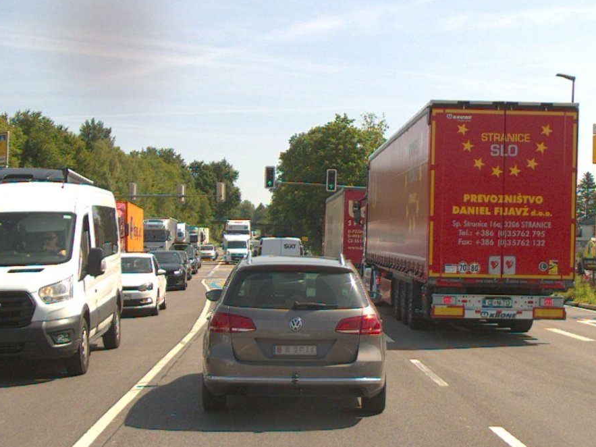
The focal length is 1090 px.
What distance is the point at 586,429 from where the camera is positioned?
9.44m

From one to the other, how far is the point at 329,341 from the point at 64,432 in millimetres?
2361

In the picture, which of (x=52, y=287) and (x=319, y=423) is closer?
(x=319, y=423)

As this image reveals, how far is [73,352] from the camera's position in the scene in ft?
46.4

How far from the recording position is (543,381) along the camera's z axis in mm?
13144

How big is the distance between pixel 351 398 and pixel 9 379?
5656 mm

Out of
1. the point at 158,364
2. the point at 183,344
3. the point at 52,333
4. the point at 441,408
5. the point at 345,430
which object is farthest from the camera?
the point at 183,344

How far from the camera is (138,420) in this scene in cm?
978

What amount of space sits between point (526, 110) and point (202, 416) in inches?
407

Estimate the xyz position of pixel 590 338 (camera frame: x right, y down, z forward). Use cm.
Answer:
(526, 198, 1951)

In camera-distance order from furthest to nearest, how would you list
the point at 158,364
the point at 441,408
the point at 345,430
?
the point at 158,364 → the point at 441,408 → the point at 345,430

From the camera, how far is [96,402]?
36.5 feet

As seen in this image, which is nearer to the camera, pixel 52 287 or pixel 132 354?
pixel 52 287

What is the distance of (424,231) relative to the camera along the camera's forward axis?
63.7 ft

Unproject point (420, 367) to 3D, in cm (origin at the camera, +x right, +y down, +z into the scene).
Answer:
(164, 183, 1447)

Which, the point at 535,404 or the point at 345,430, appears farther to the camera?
the point at 535,404

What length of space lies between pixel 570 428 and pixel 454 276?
8.87m

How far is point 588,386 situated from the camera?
1242 centimetres

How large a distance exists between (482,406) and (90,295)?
578 centimetres

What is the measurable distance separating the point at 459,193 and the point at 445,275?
135cm

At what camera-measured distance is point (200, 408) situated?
34.6 ft

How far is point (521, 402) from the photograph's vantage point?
1118cm

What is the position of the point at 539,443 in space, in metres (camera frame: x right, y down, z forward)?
(1.93, 1.68, 8.67)
